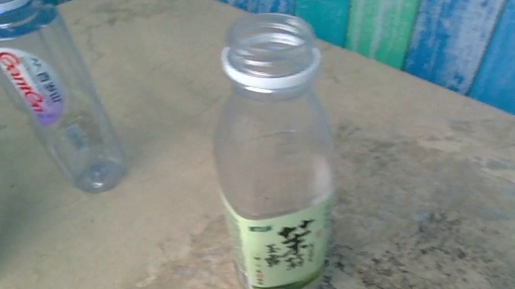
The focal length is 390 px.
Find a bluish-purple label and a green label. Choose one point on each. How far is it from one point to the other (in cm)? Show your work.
Bluish-purple label: at (53, 99), depth ≈ 27.5 cm
Green label: at (282, 249), depth ≈ 22.2 cm
Difference in the image plane ≈ 19.6 cm
Depth difference = 27.5 - 22.2 = 5.3 cm
Distance = sqrt(difference in the image plane^2 + depth difference^2) = sqrt(19.6^2 + 5.3^2) = 20.3 cm
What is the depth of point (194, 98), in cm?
45.7
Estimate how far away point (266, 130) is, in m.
0.172
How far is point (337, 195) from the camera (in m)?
0.367
